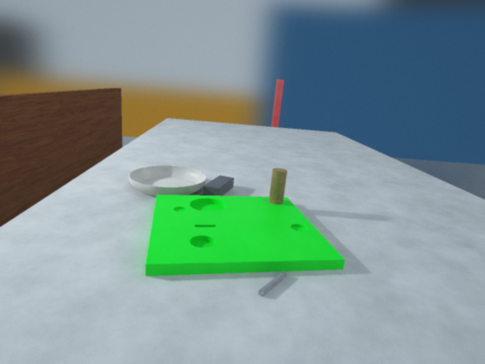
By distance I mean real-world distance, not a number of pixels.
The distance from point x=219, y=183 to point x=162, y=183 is 0.111m.
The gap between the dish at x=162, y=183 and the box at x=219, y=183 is 0.006m.
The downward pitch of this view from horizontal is 17 degrees.
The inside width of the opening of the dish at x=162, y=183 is 0.135m.
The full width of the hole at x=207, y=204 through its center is 0.055m.
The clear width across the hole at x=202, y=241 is 0.030m.
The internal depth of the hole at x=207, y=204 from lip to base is 0.009m.
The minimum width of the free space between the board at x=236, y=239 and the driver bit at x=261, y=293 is 0.006m.
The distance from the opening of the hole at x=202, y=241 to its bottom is 0.007m.
